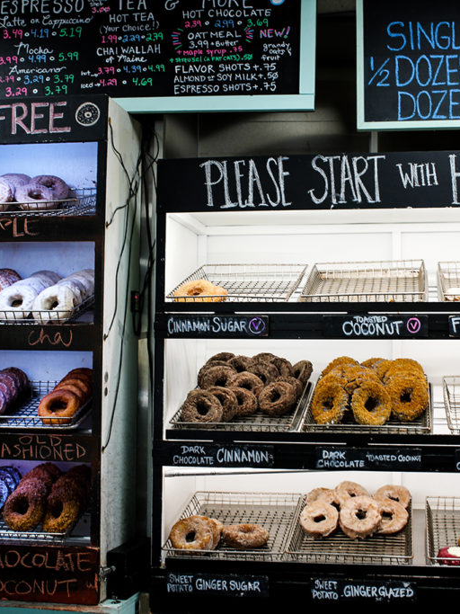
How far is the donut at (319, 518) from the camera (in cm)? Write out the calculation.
Opposite edges: (298, 518), (338, 518)
Real size ≈ 17.0 cm
Size in the image = 338 - 298 = 40 px
Focal length ≈ 730 px
Depth = focal length · real size / size in the image = 730 · 17.0 / 40 = 310.2 cm
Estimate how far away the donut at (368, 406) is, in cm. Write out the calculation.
Opposite edges: (370, 381), (370, 425)
Real size ≈ 18.2 cm
Size in the image = 425 - 381 = 44 px
Depth = focal length · real size / size in the image = 730 · 18.2 / 44 = 302.0 cm
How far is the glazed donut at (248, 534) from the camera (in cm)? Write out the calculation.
Opposite edges: (222, 536), (269, 536)
Real size ≈ 19.4 cm
Size in the image = 269 - 222 = 47 px
Depth = focal length · real size / size in the image = 730 · 19.4 / 47 = 301.3 cm
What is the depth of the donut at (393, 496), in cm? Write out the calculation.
Opposite edges: (373, 494), (410, 505)
Real size ≈ 17.4 cm
Size in the image = √((410 - 373)² + (505 - 494)²) = 39 px
Depth = focal length · real size / size in the image = 730 · 17.4 / 39 = 325.7 cm
